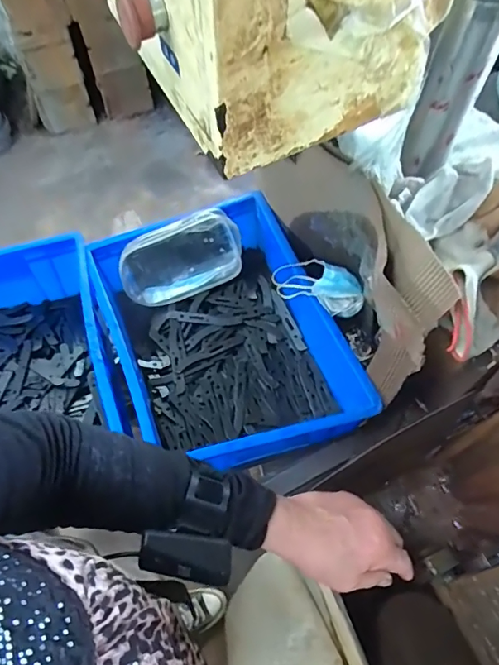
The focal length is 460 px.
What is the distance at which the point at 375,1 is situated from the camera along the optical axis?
1.187 ft

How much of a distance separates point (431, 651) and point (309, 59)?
567mm

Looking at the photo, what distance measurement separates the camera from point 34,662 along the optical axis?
0.596 feet

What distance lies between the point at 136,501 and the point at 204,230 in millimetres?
493

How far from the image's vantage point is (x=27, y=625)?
192 mm

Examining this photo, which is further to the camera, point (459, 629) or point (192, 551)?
point (459, 629)

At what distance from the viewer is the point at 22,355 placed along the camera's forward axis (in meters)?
0.723

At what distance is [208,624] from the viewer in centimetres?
105.7

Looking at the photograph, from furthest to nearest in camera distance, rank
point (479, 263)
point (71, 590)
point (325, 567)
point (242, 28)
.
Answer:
point (479, 263), point (325, 567), point (242, 28), point (71, 590)

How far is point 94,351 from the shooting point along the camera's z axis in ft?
2.052

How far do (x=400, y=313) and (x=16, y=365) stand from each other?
22.50 inches

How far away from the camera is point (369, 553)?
0.379m

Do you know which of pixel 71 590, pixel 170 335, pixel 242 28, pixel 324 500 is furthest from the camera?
pixel 170 335

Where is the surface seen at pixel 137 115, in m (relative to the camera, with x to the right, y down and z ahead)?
(-0.464, -0.858, 1.993)

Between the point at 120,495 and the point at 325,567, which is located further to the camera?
the point at 325,567

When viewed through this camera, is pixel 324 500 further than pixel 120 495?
Yes

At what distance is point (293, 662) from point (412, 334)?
38.5cm

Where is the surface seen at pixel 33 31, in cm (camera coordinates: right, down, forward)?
(-73.3, -98.9, 166.0)

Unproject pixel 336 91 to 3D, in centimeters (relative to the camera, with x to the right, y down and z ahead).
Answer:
(6.8, -19.0, 41.1)

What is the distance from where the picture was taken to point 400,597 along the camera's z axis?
490mm

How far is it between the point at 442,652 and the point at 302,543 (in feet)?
0.839

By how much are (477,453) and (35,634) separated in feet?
1.621

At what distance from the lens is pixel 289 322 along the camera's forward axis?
2.503ft
